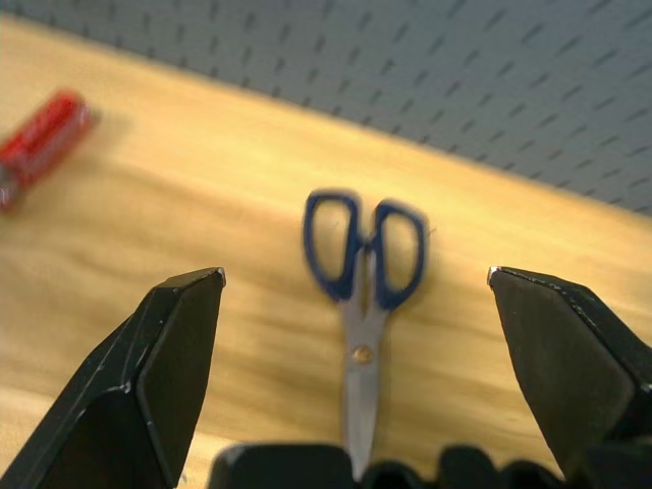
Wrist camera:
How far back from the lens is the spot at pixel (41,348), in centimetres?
16.6 centimetres.
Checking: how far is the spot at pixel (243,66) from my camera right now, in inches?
10.5 inches.
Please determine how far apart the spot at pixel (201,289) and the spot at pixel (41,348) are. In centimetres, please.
12.5 centimetres.
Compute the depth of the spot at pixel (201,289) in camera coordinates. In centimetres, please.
8.8 centimetres.
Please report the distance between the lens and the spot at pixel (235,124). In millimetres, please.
258 millimetres.
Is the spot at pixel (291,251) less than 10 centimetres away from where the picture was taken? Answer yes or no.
No.
